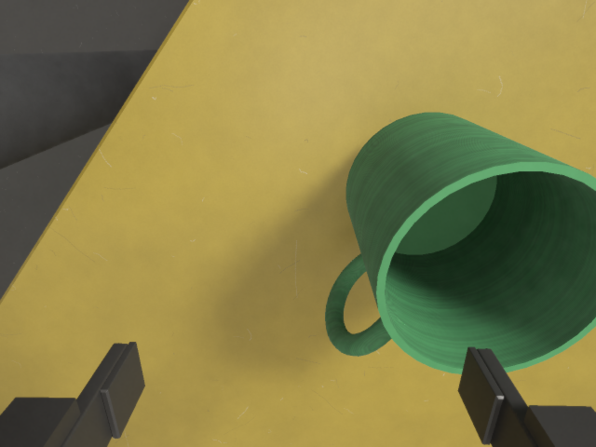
1. how much farther is the point at (x=307, y=372) compared to the mug seen at (x=467, y=247)
(in cm) Roughly is fine. Just the number.
6
2. Need depth of the point at (x=394, y=276) from the camera. (in cm) Roughly is fine. Just the number.
21
3. Estimate the camera's range to the point at (x=446, y=441). (in cm) Roughly is fine. Just the number.
32
4. The point at (x=530, y=168) or the point at (x=234, y=250): which one is nearer the camera?
point at (x=530, y=168)
5. Camera-to-point at (x=531, y=300) range in cm? Roughly is fine. Just the number.
17
6. From this vantage point, how far off is the point at (x=398, y=38) in cm? Roughly is fine. Just the number.
19
7. Give the 3D distance separating the mug seen at (x=467, y=247) and the point at (x=531, y=300). (in cm) Roughly is fine. Just the number.
6
8. In the actual world, the point at (x=234, y=250) is how far from the point at (x=398, y=38) in cm? Roughly is fine. Just the number.
15
